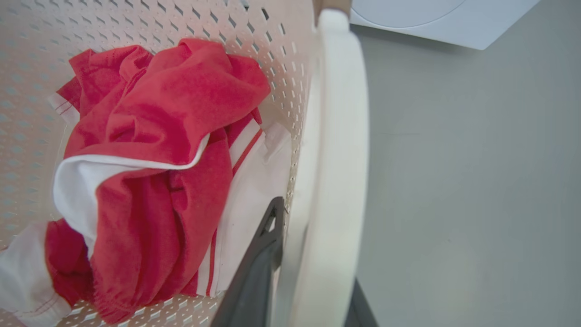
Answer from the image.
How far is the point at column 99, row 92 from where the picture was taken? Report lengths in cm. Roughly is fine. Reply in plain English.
18 cm from the camera.
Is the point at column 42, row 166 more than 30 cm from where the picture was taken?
no
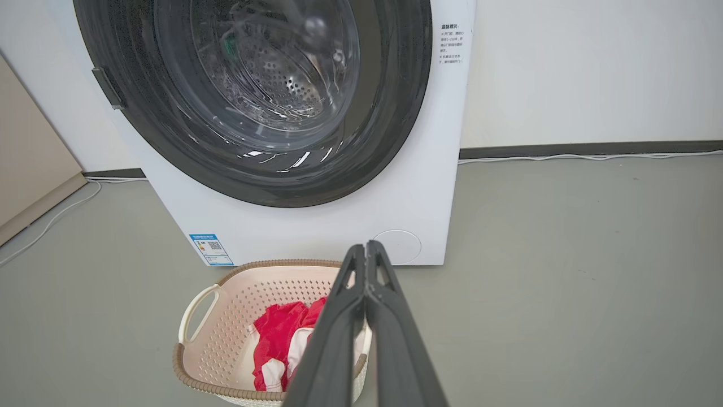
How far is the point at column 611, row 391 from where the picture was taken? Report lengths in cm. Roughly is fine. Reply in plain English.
44 cm from the camera.
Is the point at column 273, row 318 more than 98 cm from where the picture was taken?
no
